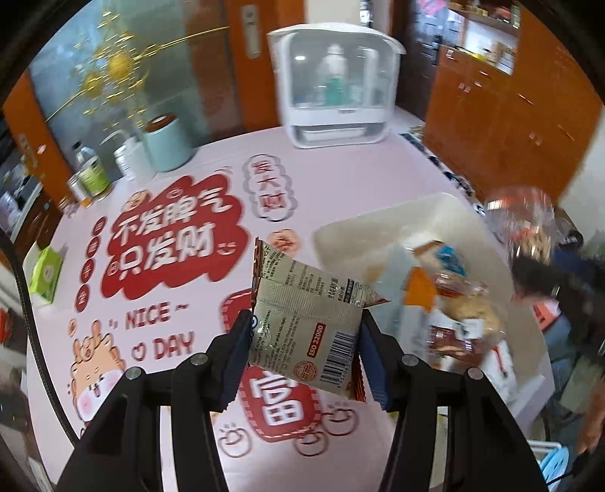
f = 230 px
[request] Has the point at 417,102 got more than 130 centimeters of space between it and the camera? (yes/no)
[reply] yes
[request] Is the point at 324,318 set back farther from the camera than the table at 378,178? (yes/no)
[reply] no
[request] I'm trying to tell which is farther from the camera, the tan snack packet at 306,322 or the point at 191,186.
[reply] the point at 191,186
